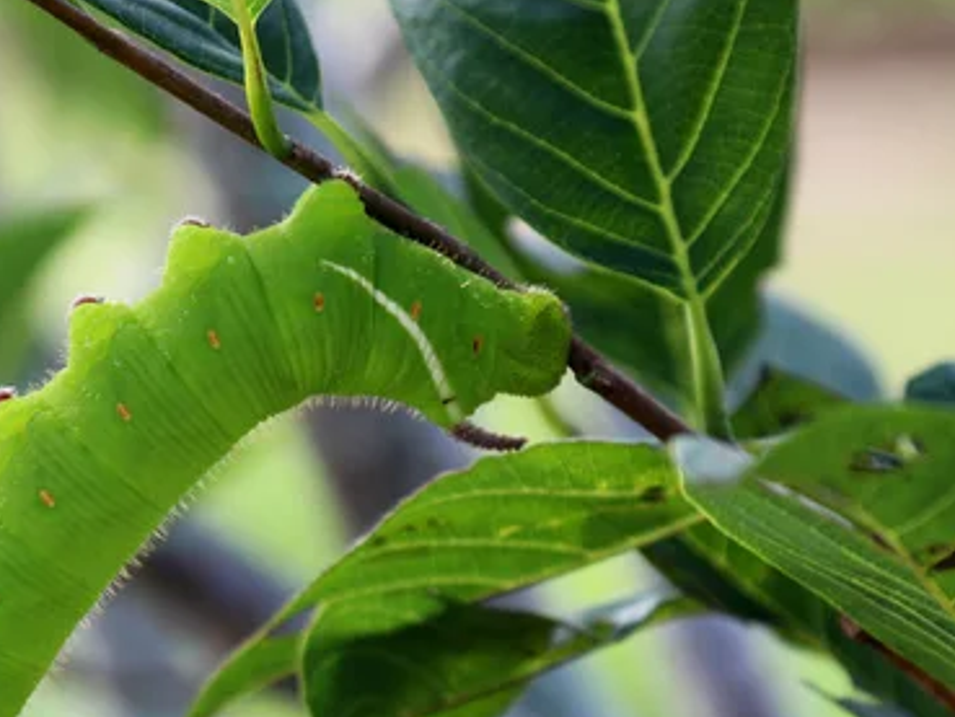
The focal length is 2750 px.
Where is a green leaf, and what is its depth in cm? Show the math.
Position in the image: (493, 534)
Edges: (192, 710), (669, 467)
Size in the image = sqrt((669 - 192)**2 + (710 - 467)**2) = 535 px
Actual size ~ 4.2 cm
Distance from the camera = focal length * actual size / size in the image = 2750 * 4.2 / 535 = 21.6 cm
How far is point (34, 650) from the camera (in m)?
0.239
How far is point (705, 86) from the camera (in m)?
0.206
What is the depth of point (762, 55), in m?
0.203
